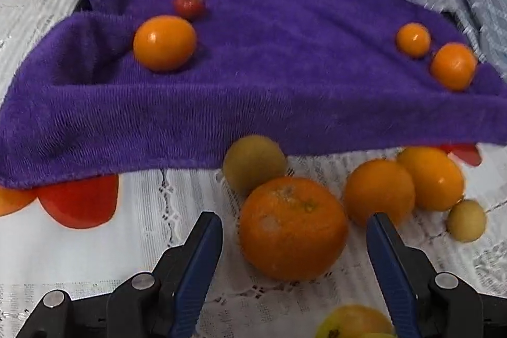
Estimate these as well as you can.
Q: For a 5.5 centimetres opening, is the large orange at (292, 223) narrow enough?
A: yes
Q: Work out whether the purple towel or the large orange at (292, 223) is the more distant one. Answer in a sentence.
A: Between the purple towel and the large orange at (292, 223), the more distant from the lens is the purple towel.
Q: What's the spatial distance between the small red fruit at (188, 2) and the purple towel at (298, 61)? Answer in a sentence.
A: The segment joining the small red fruit at (188, 2) and the purple towel at (298, 61) has a length of 8.8 centimetres.
